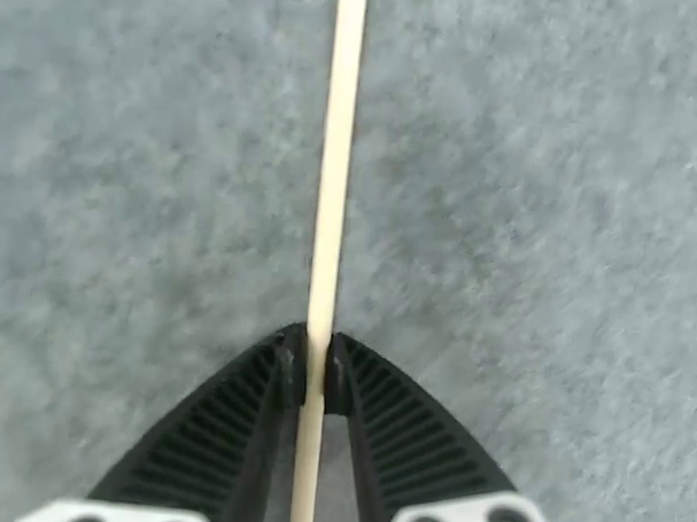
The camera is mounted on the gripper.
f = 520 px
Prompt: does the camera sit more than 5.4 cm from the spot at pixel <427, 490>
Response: yep

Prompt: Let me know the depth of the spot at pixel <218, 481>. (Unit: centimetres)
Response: 8.2 cm

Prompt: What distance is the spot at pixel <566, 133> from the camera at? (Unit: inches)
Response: 5.2 in

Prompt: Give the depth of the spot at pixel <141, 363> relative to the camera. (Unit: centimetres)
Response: 10.4 cm

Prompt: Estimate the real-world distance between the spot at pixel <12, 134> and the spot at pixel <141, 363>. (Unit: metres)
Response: 0.047 m

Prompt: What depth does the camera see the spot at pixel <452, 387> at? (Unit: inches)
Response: 5.4 in

